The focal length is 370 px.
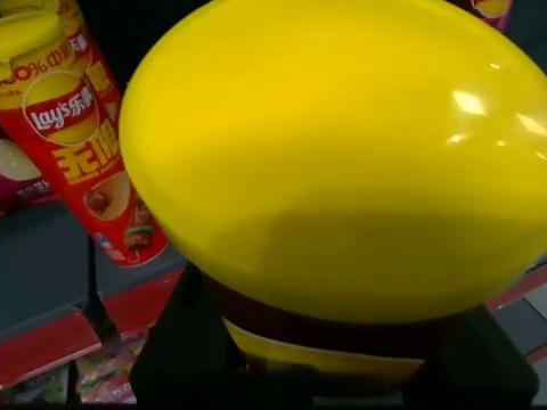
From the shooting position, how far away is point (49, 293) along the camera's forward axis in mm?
349

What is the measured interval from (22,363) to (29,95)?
23.7 cm

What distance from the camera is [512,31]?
1.784 ft

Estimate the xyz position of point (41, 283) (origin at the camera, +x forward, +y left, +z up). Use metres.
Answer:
(0.361, 0.223, -0.076)

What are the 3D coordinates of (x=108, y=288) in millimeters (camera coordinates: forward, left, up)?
(334, 147, -76)

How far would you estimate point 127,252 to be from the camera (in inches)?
13.12

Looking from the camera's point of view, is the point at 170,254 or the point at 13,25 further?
the point at 170,254

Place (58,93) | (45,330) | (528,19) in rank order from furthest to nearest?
(528,19) → (45,330) → (58,93)

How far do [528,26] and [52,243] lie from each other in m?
0.719

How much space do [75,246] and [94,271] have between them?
50mm

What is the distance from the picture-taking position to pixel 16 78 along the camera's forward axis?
0.742 feet

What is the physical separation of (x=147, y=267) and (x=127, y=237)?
1.44 inches

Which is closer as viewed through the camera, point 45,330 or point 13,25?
point 13,25

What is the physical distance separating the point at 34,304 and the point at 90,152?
172mm

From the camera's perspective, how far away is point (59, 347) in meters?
0.329

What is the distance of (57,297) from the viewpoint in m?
0.343

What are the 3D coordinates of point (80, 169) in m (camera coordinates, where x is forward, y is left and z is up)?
(0.271, 0.139, 0.026)

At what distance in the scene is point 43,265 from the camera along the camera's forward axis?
377 mm

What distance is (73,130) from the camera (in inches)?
10.06

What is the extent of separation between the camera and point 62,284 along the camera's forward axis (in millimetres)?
355

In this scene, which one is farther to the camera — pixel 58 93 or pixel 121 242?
pixel 121 242

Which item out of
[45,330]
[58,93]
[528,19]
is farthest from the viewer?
[528,19]

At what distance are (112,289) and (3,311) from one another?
10.6cm
